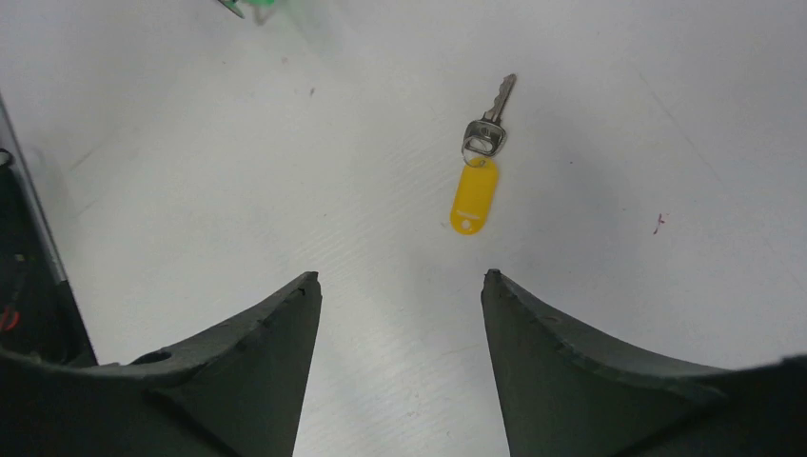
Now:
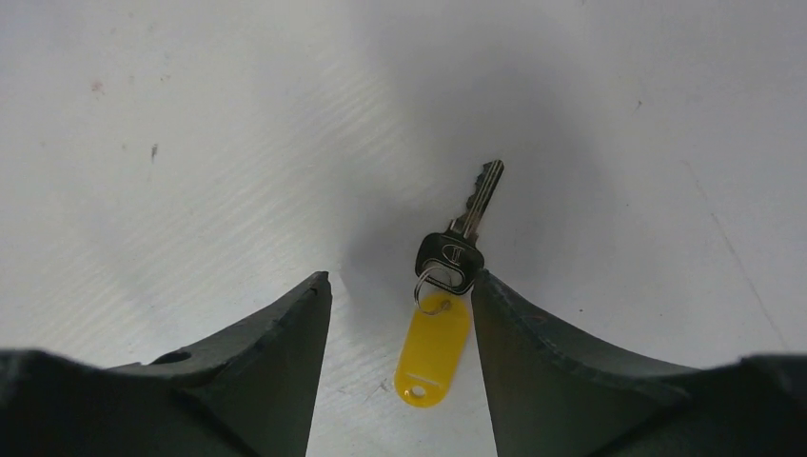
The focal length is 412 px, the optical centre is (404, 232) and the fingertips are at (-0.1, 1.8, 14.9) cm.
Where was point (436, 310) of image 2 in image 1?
[476, 165]
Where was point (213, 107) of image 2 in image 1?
[347, 63]
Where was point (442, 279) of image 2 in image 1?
[480, 147]
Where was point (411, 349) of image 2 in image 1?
[461, 195]
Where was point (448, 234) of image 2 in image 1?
[483, 120]
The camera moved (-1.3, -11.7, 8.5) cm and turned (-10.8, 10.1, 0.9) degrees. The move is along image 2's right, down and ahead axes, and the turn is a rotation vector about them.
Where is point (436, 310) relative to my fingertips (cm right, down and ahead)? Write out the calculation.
Same point in image 1: (476, 165)
Lens distortion: small
With the camera's turn undone = (476, 165) rotated by (10.8, -10.1, -0.9) degrees = (402, 83)
Disparity in y = 83 - 310 = -227 px
Pixels from centre = 83 - 232 = -149 px
Depth = (focal length * move down - pixels from centre * move ahead) / disparity = (412 * (-11.7) - (-149) * 8.5) / (-227) = (-4820.4 - (-1266.5)) / (-227) = -3553.9 / (-227) = 15.7 cm
Right of the camera = (x - centre x) * depth / focal length = (436 - 404) * 15.7 / 412 = 1.2 cm
Down from the camera = (y - centre y) * depth / focal length = (310 - 232) * 15.7 / 412 = 3.0 cm
From the fingertips = (right, down, depth) - fingertips = (1.2, 3.0, 15.7) - (-0.1, 1.8, 14.9) = (1.3, 1.2, 0.8) cm
Between the fingers? maybe
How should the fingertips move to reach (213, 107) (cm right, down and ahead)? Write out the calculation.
Same point in image 1: (347, 63)
Lens distortion: small
With the camera's turn undone = (347, 63) rotated by (10.8, -10.1, -0.9) degrees = (256, -46)
Disparity in y = -46 - 107 = -153 px
Pixels from centre = -46 - 232 = -278 px
Depth = (focal length * move down - pixels from centre * move ahead) / disparity = (412 * (-11.7) - (-278) * 8.5) / (-153) = (-4820.4 - (-2363)) / (-153) = -2457.4 / (-153) = 16.1 cm
Right of the camera = (x - centre x) * depth / focal length = (213 - 404) * 16.1 / 412 = -7.5 cm
Down from the camera = (y - centre y) * depth / focal length = (107 - 232) * 16.1 / 412 = -4.9 cm
From the fingertips = (right, down, depth) - fingertips = (-7.5, -4.9, 16.1) - (-0.1, 1.8, 14.9) = (-7.4, -6.7, 1.2) cm
Between the fingers? no
